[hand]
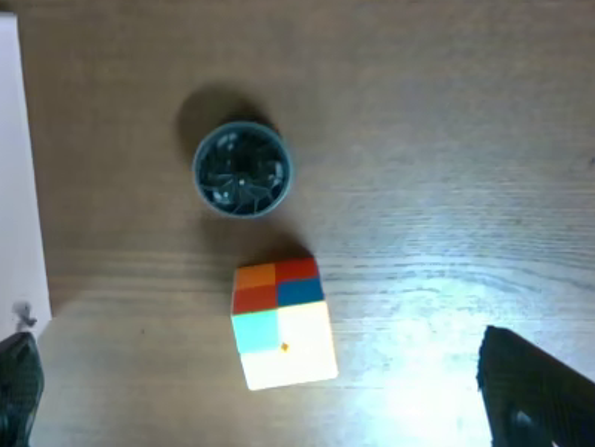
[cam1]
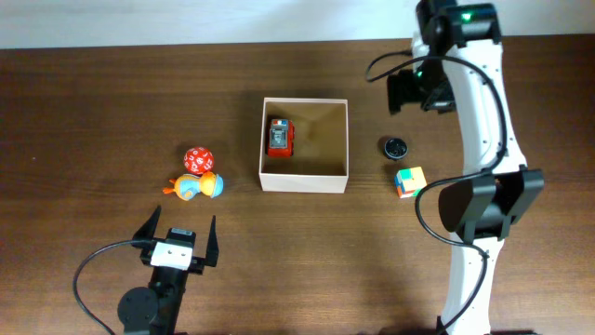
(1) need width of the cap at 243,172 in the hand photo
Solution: 5.1 centimetres
